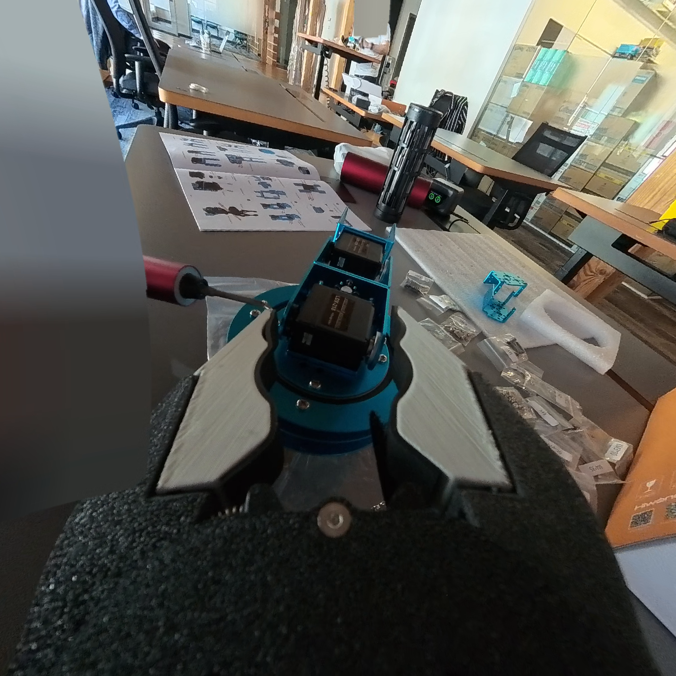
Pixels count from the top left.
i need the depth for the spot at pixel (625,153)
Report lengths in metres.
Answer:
3.09 m
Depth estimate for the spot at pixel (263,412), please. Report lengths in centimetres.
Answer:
8 cm
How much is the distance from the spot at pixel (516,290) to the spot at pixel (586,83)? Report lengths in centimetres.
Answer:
488 cm
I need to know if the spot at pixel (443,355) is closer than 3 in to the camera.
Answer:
no
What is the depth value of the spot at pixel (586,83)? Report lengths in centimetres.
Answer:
335 cm
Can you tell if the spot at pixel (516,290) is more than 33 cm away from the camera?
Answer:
yes
